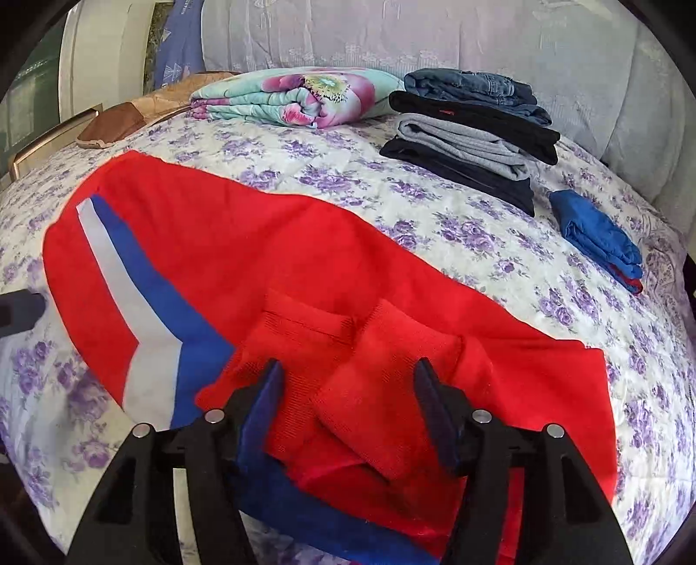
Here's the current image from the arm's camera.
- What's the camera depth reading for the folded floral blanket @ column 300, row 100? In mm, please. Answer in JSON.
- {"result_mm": 377}
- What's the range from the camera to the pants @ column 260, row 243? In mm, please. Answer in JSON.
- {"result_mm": 171}
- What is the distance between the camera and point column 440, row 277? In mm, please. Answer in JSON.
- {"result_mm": 168}
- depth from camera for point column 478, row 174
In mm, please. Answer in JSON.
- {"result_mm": 350}
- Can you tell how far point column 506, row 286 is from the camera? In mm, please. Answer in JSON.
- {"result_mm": 200}
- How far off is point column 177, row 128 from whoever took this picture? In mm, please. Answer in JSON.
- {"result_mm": 400}
